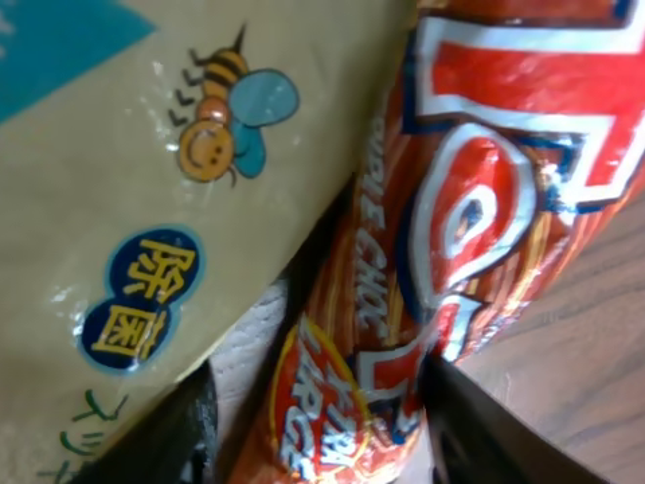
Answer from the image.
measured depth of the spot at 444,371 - 8.3 centimeters
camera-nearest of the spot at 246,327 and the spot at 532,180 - the spot at 532,180
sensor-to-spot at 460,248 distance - 6.8 centimeters
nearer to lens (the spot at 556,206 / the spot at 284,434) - the spot at 556,206
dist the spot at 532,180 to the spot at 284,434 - 6.6 centimeters
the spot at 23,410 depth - 7.0 centimeters
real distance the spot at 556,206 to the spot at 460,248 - 1.6 centimeters
